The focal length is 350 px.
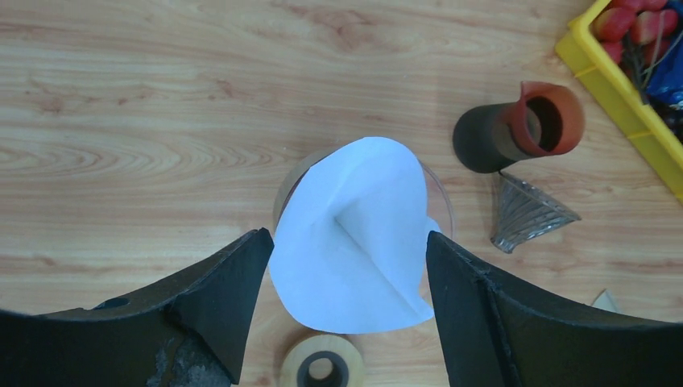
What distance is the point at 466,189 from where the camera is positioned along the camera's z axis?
469 millimetres

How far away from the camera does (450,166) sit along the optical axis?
0.47m

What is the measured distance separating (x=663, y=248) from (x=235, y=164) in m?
0.65

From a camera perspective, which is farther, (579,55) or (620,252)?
(620,252)

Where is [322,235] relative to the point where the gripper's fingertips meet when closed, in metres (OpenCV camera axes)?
(-0.012, 0.003, 0.034)

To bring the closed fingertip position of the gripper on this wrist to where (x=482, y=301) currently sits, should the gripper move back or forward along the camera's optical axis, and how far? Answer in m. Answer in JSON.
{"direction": "back", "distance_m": 0.062}

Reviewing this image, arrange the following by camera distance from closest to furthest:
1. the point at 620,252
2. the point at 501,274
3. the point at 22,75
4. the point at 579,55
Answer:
the point at 501,274
the point at 22,75
the point at 579,55
the point at 620,252

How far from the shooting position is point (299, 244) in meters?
0.18

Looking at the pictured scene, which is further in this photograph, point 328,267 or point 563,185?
point 563,185

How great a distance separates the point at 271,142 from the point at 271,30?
13.7 cm

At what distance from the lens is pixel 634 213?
1.717ft

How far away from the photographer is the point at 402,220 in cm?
19.2

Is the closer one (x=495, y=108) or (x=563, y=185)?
(x=495, y=108)

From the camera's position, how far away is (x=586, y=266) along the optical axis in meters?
0.51

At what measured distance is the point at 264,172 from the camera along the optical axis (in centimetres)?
41.7

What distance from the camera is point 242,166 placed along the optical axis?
0.41 meters

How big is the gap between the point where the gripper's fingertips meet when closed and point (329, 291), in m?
0.05

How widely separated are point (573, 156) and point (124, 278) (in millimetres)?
609

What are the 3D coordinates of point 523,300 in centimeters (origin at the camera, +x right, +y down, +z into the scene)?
(3.9, 2.3, 7.7)

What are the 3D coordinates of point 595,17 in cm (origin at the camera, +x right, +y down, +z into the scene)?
(33.3, -24.1, 46.3)

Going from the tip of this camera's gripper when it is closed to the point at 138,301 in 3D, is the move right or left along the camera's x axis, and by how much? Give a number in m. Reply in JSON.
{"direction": "left", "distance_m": 0.044}

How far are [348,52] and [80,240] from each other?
378 mm

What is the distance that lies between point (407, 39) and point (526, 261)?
345 mm

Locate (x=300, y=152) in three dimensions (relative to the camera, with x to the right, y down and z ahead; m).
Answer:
(-0.058, -0.054, 0.426)

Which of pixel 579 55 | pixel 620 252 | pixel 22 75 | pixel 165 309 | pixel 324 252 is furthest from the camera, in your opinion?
pixel 620 252

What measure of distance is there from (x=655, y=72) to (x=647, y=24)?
0.06 m

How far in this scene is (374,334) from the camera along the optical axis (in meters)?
0.44
